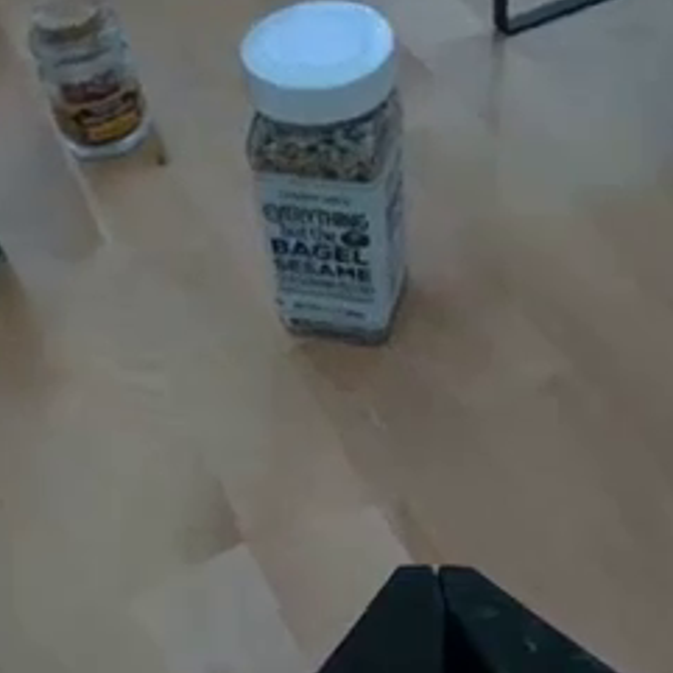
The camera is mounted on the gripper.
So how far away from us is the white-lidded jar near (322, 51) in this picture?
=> The camera is 26 cm from the white-lidded jar near (322, 51).
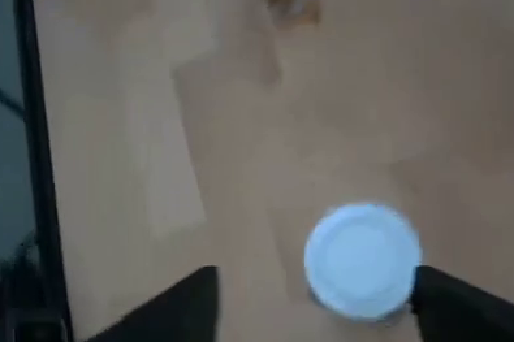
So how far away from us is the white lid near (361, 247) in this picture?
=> The camera is 16 cm from the white lid near (361, 247).
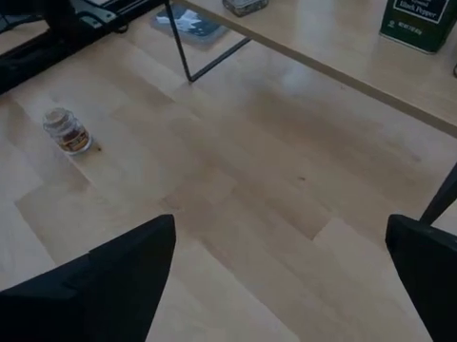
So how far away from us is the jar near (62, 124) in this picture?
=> The camera is 40 cm from the jar near (62, 124).
